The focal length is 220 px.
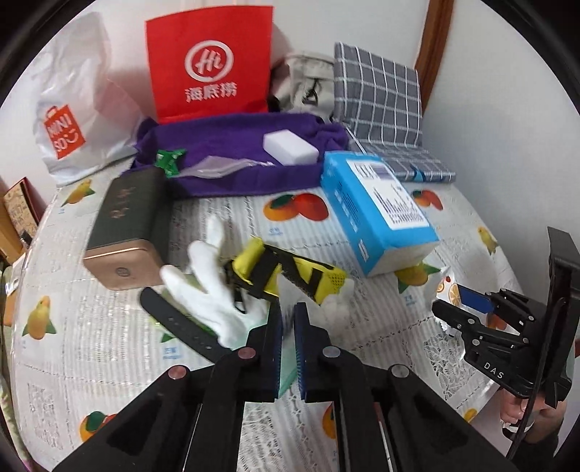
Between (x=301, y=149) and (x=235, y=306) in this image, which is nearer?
(x=235, y=306)

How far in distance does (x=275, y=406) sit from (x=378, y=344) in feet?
0.36

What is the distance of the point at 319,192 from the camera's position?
0.30 metres

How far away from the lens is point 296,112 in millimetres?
403

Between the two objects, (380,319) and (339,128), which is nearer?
(380,319)

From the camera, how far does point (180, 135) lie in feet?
1.15

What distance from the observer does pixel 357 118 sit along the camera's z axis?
0.37 m

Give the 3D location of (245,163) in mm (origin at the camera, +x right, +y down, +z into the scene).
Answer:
(-51, -110, 258)

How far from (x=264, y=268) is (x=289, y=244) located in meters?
0.07

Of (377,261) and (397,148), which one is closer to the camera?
(377,261)

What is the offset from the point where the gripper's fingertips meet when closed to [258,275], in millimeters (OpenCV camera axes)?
(-22, -16, 47)

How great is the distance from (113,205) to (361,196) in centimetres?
26.3

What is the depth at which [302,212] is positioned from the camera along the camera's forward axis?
0.915 feet

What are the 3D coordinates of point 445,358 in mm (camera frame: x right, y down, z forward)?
(175, 117, 179)

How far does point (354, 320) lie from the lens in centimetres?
20.1

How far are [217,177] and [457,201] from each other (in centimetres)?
45.6

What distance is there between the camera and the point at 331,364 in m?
0.07

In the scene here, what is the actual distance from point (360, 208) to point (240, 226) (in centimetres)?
13.5

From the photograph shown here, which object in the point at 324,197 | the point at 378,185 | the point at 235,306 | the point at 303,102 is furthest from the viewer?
the point at 303,102

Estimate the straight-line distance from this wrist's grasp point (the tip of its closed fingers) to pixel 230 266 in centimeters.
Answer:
6.6

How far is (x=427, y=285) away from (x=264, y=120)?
40.2 centimetres

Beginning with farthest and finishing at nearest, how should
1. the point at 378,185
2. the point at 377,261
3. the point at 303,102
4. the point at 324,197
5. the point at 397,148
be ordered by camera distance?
1. the point at 397,148
2. the point at 303,102
3. the point at 324,197
4. the point at 378,185
5. the point at 377,261

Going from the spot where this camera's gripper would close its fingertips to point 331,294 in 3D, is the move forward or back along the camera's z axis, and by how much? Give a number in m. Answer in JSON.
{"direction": "forward", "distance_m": 0.050}

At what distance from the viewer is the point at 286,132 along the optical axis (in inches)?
13.13

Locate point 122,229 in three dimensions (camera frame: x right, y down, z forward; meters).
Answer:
(-0.147, -0.021, 0.160)

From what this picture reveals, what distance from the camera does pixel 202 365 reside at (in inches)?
6.45

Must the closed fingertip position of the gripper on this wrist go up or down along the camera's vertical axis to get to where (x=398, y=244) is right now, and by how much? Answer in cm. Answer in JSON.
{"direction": "up", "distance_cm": 4.2}
